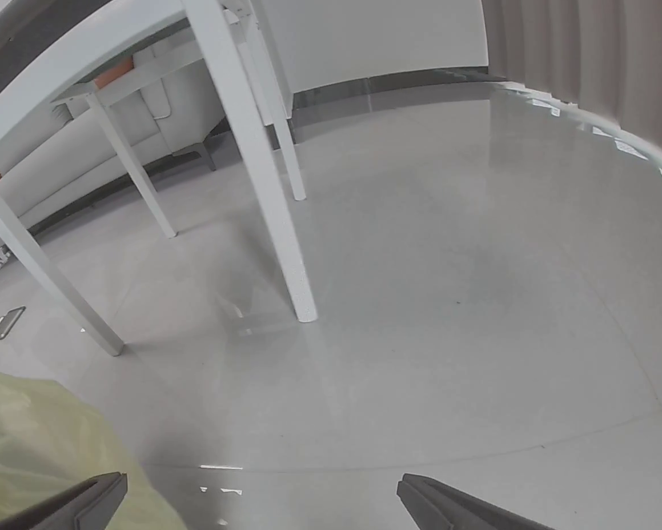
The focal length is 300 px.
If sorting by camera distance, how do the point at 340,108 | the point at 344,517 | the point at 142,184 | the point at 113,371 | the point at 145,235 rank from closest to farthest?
the point at 344,517 < the point at 113,371 < the point at 142,184 < the point at 145,235 < the point at 340,108

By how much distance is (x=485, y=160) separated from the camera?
2.320ft

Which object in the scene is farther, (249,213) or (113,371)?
(249,213)

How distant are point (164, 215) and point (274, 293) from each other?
42.3 centimetres

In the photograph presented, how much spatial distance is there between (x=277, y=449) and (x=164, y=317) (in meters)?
0.324

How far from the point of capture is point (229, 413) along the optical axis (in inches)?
11.52

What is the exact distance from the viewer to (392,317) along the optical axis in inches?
14.59

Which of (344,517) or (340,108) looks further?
(340,108)

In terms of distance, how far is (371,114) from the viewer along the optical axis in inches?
48.44

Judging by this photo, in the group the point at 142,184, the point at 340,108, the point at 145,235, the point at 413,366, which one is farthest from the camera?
the point at 340,108

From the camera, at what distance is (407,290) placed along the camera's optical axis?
0.406 m

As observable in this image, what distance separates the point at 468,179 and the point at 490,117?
59.2 centimetres

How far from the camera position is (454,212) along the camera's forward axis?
0.540 metres

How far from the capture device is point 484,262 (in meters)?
0.425

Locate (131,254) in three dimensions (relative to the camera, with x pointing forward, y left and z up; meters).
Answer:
(0.688, 0.526, 0.051)

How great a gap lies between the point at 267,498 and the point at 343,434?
9.6cm

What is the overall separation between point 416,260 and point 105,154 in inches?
44.33

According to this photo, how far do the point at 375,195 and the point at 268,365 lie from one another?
43.4cm

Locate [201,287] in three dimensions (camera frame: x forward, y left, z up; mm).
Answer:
(496, 229, -34)

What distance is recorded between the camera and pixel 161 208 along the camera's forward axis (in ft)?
2.182

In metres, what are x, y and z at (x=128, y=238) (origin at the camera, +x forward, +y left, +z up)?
(0.783, 0.606, 0.108)

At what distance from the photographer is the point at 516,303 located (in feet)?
1.176

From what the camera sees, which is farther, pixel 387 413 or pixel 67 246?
pixel 67 246
